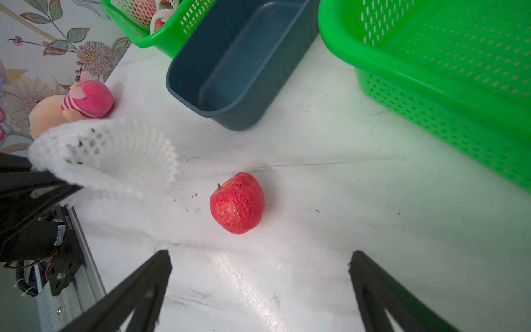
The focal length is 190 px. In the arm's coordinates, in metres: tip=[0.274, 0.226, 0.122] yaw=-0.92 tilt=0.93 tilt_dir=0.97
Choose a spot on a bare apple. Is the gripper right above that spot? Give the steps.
Bare apple: at (236, 202)
Going straight down, the gripper lands at: (303, 255)
Gap right in the picture ≈ -0.049 m
Gap up in the picture ≈ 0.044 m
Picture right, in the arm's axes = (cos(yaw), sin(yaw)) = (cos(-0.92), sin(-0.92)) = (0.606, -0.796)
Picture up, in the arm's axes = (-sin(yaw), cos(yaw)) = (0.796, 0.606)
Move = gap right × picture right + gap up × picture up = -0.049 × (0.606, -0.796) + 0.044 × (0.796, 0.606) = (0.005, 0.066) m
New position = tip + move = (0.274, 0.226) + (0.005, 0.066) = (0.279, 0.292) m
Length of the move = √(0.005² + 0.066²) = 0.066 m
Lined up (within 0.02 m)? 0.066 ≥ 0.02, so no
